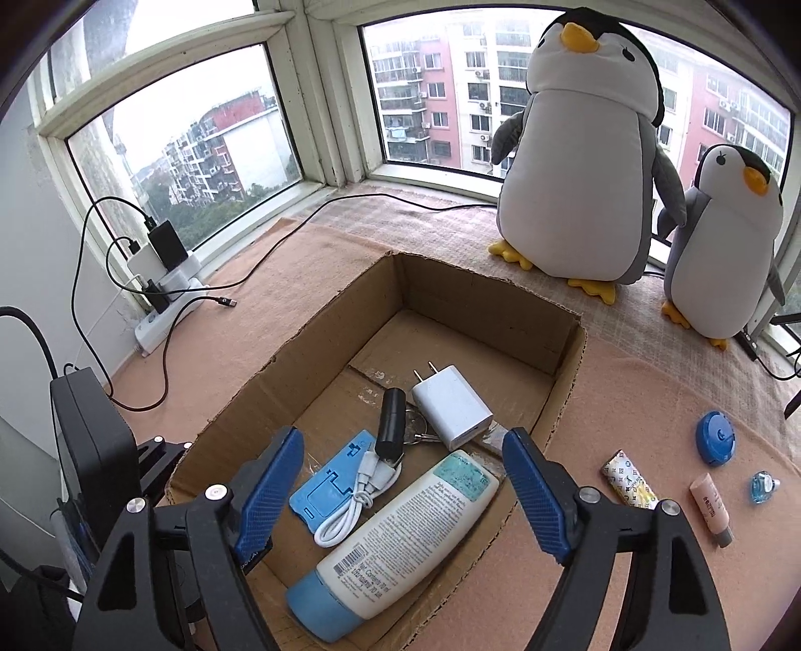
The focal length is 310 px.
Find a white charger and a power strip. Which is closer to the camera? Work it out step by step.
White charger: pixel (453, 406), depth ~ 19.2 cm
Power strip: pixel (170, 313), depth ~ 32.7 cm
Compare the depths: 19.2 < 32.7
Answer: white charger
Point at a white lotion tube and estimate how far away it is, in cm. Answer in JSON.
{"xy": [406, 531], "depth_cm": 14.5}
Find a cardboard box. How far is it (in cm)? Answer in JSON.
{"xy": [566, 401], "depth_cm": 14.7}
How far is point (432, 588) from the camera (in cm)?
13.3
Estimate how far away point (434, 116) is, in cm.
39.2
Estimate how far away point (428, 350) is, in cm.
25.3
